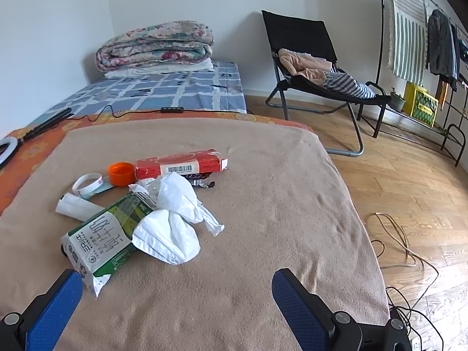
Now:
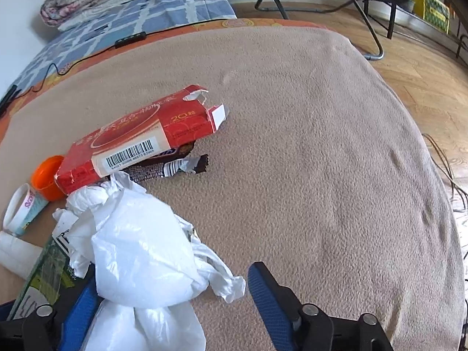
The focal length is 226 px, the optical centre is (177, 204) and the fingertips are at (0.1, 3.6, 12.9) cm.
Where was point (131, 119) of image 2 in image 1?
[178, 156]
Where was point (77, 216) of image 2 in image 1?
[144, 190]
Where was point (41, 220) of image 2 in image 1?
[105, 195]
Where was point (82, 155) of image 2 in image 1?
[152, 163]
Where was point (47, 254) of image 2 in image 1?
[126, 198]
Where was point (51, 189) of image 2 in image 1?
[126, 176]
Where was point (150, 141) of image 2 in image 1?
[191, 166]
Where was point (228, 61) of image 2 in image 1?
[232, 140]
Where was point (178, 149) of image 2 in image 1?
[201, 175]
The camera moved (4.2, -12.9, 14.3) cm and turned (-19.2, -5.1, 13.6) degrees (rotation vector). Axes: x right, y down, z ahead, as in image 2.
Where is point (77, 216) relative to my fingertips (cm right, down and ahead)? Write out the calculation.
Match in image 1: (144, 190)
Lens distortion: small
Corrected for the turn = (144, 190) rotated by (19.2, 5.1, -13.6) degrees = (151, 117)
Disparity in y = 117 − 216 = -99 px
Pixels from centre = 117 − 204 = -87 px
Depth = (focal length × move down − pixels from centre × move ahead) / disparity = (226 × (-12.9) − (-87) × 14.3) / (-99) = (-2915.4 − (-1244.1)) / (-99) = -1671.3 / (-99) = 16.9 cm
Right of the camera ≈ -8.2 cm
Down from the camera ≈ 0.9 cm
Offset = (right, down, depth) − fingertips = (-8.2, 0.9, 16.9) − (0.1, 3.6, 12.9) = (-8.3, -2.7, 4.0) cm
If I closed now, would that point be between the fingertips? no
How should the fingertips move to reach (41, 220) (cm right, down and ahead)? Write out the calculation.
Match in image 1: (105, 195)
Lens distortion: large, but it has little effect on this depth
Corrected for the turn = (105, 195) rotated by (19.2, 5.1, -13.6) degrees = (114, 133)
Disparity in y = 133 − 220 = -87 px
Pixels from centre = 133 − 204 = -71 px
Depth = (focal length × move down − pixels from centre × move ahead) / disparity = (226 × (-12.9) − (-71) × 14.3) / (-87) = (-2915.4 − (-1015.3)) / (-87) = -1900.1 / (-87) = 21.8 cm
Right of the camera ≈ -15.1 cm
Down from the camera ≈ 1.7 cm
Offset = (right, down, depth) − fingertips = (-15.1, 1.7, 21.8) − (0.1, 3.6, 12.9) = (-15.2, -1.9, 8.9) cm
If I closed now, would that point be between the fingertips? no
